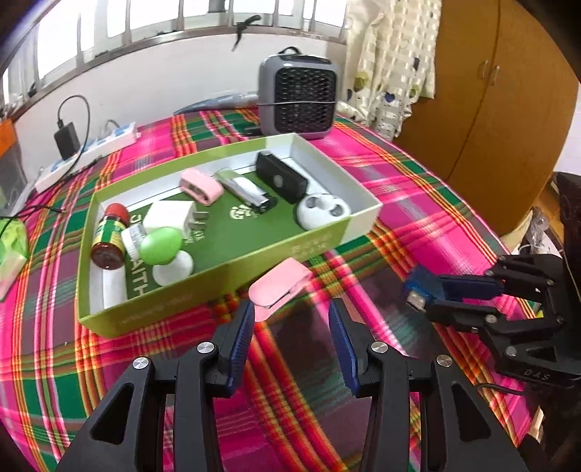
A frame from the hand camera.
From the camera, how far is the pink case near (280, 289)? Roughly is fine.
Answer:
Approximately 13 cm
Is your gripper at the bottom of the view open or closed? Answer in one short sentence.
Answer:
The gripper is open.
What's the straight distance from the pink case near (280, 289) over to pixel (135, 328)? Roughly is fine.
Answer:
Approximately 11 cm
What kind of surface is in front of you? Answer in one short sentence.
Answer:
It is a table covered with a colourful plaid cloth.
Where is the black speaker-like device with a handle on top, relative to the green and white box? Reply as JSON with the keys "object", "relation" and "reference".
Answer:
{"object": "black speaker-like device", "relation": "behind", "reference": "green and white box"}
